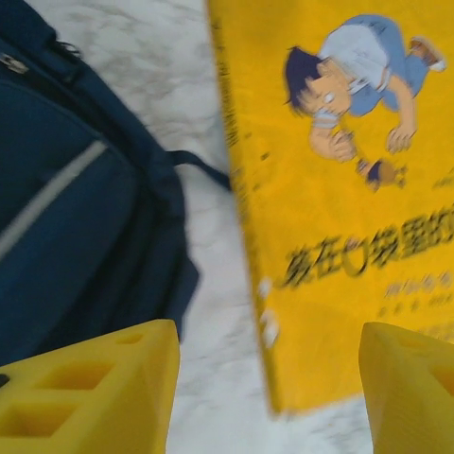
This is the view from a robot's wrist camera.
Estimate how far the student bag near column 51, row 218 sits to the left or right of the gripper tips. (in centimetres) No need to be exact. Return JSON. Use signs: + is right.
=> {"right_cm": -16}
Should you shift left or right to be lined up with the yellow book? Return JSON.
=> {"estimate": "right"}
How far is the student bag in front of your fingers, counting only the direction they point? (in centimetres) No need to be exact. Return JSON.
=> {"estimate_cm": 16}
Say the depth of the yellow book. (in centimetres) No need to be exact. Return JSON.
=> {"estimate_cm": 17}
